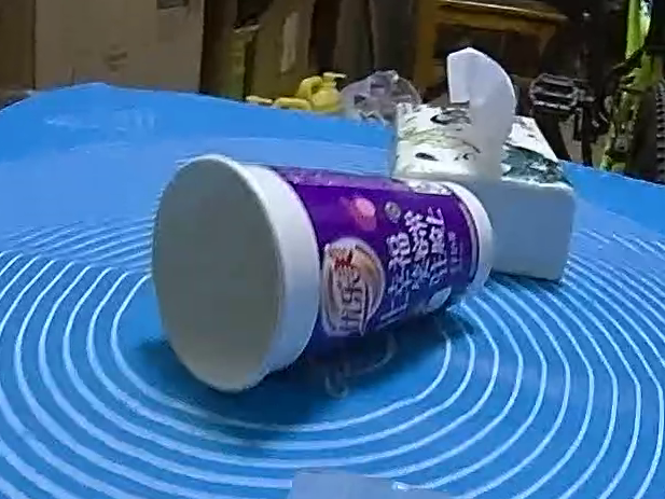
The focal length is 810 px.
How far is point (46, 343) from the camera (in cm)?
29.7
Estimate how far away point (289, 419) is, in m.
0.27
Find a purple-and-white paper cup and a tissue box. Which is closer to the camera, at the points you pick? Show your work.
Purple-and-white paper cup: at (276, 266), depth ≈ 24.3 cm
Tissue box: at (527, 197), depth ≈ 36.6 cm
Depths: 24.3 < 36.6
Answer: purple-and-white paper cup
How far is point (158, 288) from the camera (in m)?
0.29
